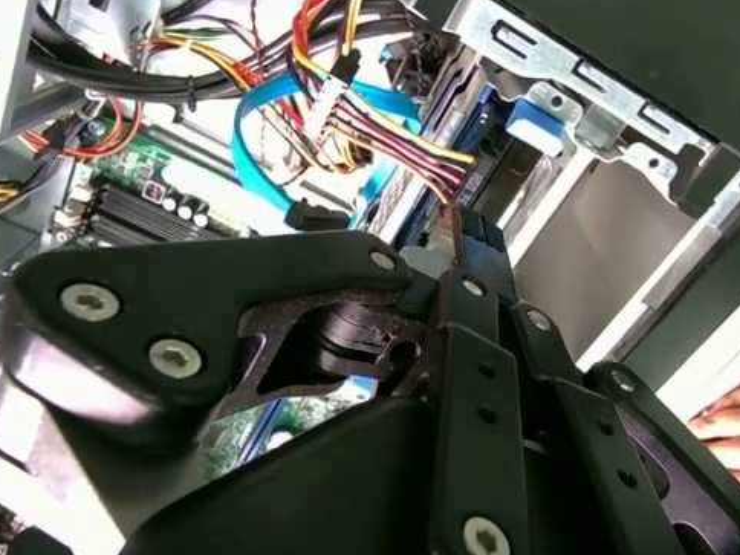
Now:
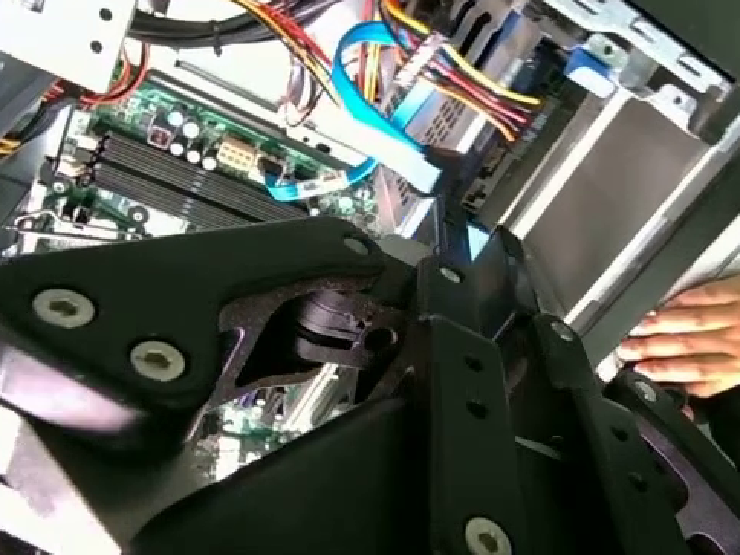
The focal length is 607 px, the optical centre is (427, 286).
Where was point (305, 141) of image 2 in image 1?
[303, 201]
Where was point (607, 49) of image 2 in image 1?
[556, 101]
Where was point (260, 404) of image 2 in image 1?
hidden
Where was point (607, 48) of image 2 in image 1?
[556, 99]
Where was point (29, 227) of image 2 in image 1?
hidden
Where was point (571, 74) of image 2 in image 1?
[510, 128]
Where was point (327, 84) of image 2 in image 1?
[293, 141]
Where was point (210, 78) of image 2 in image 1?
[209, 135]
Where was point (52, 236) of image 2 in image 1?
hidden
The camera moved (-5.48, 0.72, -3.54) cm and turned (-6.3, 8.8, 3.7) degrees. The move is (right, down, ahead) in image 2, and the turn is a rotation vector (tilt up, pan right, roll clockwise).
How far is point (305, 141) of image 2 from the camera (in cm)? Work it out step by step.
Match in image 1: (303, 201)
Lens distortion: small
Without the rotation = (303, 201) rotated by (6.3, -8.8, -3.7) degrees = (190, 138)
Disparity in x = 190 - 305 = -115 px
Pixels from centre = 190 - 427 = -237 px
Depth = (focal length * move right - pixels from centre * move ahead) / disparity = (607 * (-5.48) - (-237) * (-3.54)) / (-115) = (-3326.36 - 838.98) / (-115) = -4165.34 / (-115) = 36.2 cm
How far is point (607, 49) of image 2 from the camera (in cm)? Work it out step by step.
Match in image 1: (556, 101)
Lens distortion: small
Without the rotation = (556, 101) rotated by (6.3, -8.8, -3.7) degrees = (450, 24)
Disparity in x = 450 - 607 = -157 px
Pixels from centre = 450 - 427 = 23 px
Depth = (focal length * move right - pixels from centre * move ahead) / disparity = (607 * (-5.48) - 23 * (-3.54)) / (-157) = (-3326.36 - (-81.42)) / (-157) = -3244.94 / (-157) = 20.7 cm
